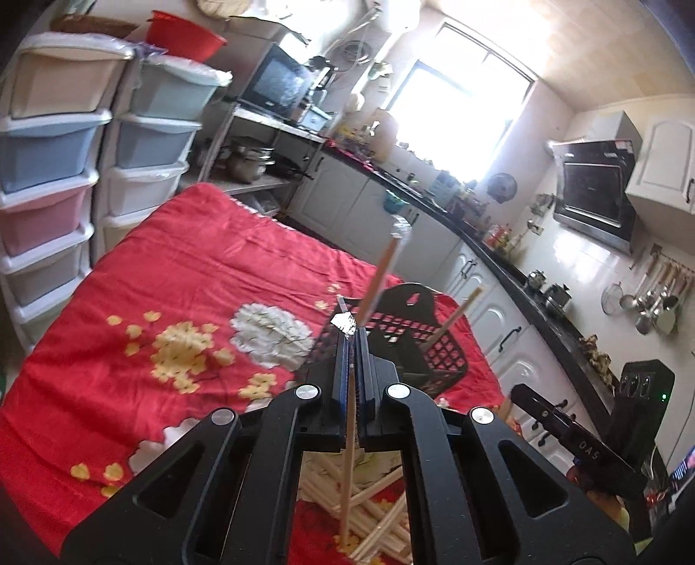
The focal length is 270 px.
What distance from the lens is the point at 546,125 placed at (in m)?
1.790

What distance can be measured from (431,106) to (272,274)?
247.8 cm

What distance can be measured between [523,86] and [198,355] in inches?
127.28

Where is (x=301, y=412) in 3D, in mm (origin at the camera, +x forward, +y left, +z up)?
(71, 13, -40)

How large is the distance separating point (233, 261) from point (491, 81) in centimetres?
291.4

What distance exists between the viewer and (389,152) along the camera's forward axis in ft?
7.234

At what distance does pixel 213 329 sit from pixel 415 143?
246.8 cm

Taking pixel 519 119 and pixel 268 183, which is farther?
pixel 519 119

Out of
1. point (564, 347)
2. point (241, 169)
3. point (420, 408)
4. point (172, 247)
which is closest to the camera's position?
point (420, 408)

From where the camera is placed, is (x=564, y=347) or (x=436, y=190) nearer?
(x=564, y=347)

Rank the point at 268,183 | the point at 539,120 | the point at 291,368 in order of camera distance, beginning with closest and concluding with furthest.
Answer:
the point at 291,368 < the point at 268,183 < the point at 539,120

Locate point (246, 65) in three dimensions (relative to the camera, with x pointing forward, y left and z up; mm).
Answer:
(672, 349, 739)

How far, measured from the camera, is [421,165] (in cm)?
222.8

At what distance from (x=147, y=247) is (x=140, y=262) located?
0.038 m

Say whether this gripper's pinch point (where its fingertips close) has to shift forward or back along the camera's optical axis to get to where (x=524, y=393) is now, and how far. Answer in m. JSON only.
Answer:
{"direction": "forward", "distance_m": 0.044}

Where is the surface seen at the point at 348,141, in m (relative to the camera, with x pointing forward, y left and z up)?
(2.129, -0.015, 1.186)

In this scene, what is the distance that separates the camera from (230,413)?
2.53 inches

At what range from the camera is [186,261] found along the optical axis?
0.338 m

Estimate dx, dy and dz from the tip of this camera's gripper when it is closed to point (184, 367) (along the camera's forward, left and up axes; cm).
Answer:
(9.6, 16.5, -5.8)

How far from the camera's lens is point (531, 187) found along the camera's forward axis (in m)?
2.025

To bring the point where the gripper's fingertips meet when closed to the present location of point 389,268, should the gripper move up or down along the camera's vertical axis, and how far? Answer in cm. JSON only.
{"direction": "up", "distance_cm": 4.1}

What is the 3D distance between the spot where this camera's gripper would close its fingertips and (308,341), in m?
0.229

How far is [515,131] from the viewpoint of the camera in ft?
6.264

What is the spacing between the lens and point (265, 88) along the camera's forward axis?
0.788 m

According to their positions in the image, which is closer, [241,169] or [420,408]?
[420,408]

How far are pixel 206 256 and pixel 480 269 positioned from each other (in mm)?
1382

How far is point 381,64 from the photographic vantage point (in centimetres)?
175.8
